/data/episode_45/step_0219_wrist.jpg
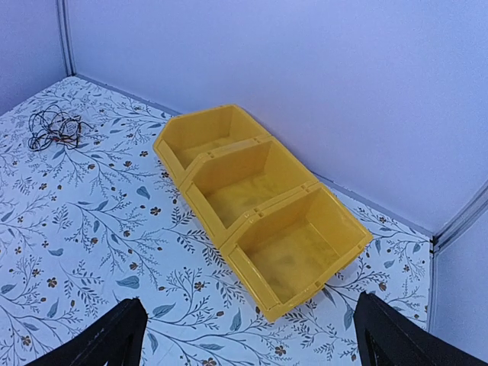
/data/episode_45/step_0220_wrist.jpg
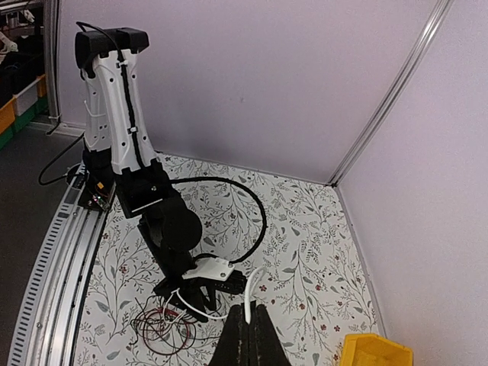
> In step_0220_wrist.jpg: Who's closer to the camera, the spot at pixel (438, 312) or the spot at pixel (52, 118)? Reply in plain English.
the spot at pixel (438, 312)
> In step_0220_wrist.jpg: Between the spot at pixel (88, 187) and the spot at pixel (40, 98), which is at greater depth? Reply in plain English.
The spot at pixel (40, 98), it's more distant.
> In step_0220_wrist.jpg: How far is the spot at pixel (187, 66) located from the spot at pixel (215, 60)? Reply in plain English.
Straight line: 7.7 centimetres.
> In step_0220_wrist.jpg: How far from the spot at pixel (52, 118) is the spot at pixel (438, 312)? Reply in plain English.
Approximately 121.1 centimetres.
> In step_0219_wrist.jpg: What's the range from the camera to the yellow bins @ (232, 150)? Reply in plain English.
It's 40.2 centimetres away.
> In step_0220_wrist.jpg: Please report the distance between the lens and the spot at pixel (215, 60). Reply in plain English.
It's roughly 64.6 centimetres from the lens.
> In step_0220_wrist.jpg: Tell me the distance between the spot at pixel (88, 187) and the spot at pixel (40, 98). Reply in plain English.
It comes to 42.9 centimetres.
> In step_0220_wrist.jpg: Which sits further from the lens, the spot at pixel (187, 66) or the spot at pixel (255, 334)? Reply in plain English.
The spot at pixel (187, 66) is the farther one.
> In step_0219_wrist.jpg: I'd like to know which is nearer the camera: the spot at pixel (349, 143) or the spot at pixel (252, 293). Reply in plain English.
The spot at pixel (252, 293).
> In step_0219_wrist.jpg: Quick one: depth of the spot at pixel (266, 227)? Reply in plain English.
The camera is 35.4 centimetres from the spot at pixel (266, 227).
